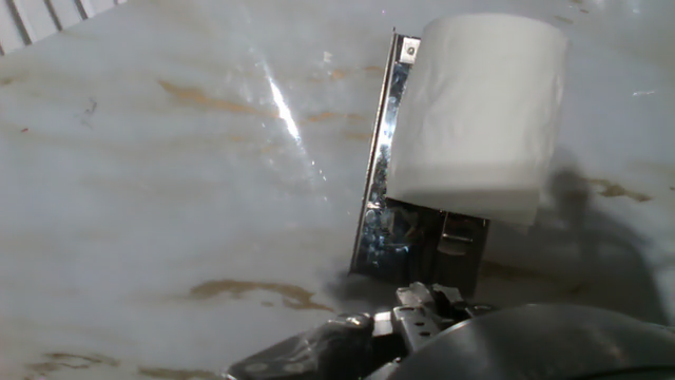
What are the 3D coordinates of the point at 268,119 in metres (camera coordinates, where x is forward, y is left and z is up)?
(0.357, 0.057, 0.055)

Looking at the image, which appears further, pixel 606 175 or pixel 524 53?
pixel 606 175

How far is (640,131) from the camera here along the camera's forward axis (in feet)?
1.191

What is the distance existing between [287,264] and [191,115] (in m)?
0.133

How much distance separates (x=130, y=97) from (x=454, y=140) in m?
0.242

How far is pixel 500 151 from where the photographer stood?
252 millimetres

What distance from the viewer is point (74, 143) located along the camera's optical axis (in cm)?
35.5

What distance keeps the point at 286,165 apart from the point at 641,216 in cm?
27.5

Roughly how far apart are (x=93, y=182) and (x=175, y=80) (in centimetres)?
9.7

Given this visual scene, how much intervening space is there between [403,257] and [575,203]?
0.138 meters

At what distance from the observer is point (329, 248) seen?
365 mm

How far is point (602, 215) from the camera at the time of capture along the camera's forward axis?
368 mm

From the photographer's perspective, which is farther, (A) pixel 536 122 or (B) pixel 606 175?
(B) pixel 606 175

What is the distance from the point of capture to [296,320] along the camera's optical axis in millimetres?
369

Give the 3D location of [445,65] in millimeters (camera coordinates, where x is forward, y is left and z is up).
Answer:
(262, -55, 70)

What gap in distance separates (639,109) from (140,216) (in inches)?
15.14

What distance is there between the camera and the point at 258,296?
1.204 feet

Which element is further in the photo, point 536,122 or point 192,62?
point 192,62

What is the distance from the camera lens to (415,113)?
276 mm

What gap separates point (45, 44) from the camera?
35.0cm

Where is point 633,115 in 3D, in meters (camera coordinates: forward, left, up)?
(0.362, -0.218, 0.058)
